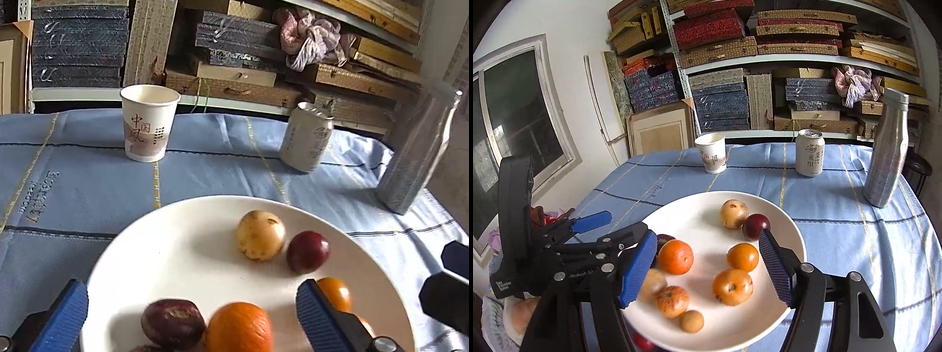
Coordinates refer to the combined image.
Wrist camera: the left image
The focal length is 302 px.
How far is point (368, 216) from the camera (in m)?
0.363
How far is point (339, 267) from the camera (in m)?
0.258
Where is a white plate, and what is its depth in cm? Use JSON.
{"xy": [176, 253], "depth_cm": 25.0}
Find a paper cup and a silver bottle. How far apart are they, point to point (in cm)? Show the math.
Paper cup: at (147, 129), depth ≈ 34.5 cm
Silver bottle: at (415, 151), depth ≈ 33.7 cm
Difference across the image ≈ 37.1 cm
Depth difference = 34.5 − 33.7 = 0.8 cm
Total distance = √(difference across the image² + depth difference²) = √(37.1² + 0.8²) = 37.1 cm
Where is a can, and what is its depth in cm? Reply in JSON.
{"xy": [306, 137], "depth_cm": 38.7}
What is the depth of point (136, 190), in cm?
33.1
